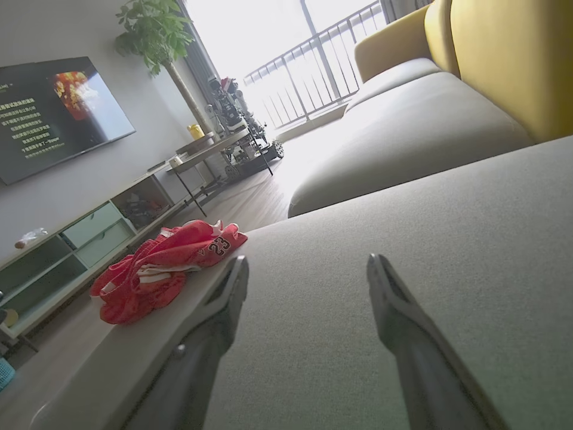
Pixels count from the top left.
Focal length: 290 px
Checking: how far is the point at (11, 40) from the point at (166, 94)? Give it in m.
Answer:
~1.353 m
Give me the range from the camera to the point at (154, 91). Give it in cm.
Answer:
~318.7 cm
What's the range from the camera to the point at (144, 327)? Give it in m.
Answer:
~0.468 m
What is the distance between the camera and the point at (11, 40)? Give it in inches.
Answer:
~85.2 in
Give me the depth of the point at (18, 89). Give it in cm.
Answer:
~208.2 cm
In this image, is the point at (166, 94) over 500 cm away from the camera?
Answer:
Nope
